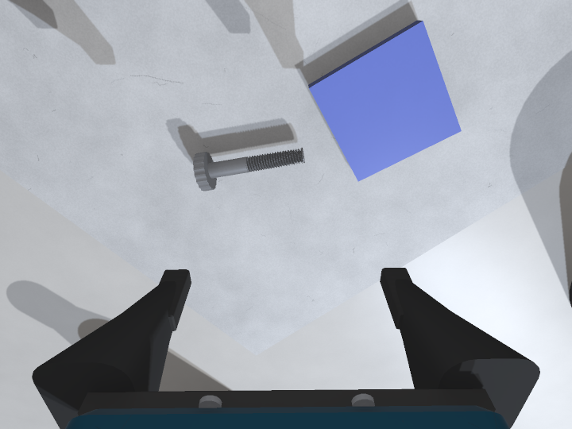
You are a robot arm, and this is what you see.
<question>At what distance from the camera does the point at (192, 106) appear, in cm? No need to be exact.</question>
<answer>Looks like 18 centimetres.</answer>
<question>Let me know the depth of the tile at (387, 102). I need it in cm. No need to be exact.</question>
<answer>Approximately 16 centimetres.</answer>
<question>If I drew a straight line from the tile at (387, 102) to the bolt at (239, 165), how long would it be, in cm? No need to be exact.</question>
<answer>Best guess: 7 centimetres.</answer>
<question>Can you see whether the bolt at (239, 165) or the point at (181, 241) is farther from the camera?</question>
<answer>The point at (181, 241) is the more distant one.</answer>
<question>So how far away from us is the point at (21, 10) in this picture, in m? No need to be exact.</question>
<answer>Somewhere near 0.16 metres.</answer>
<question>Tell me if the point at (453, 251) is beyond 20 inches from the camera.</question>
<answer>no</answer>
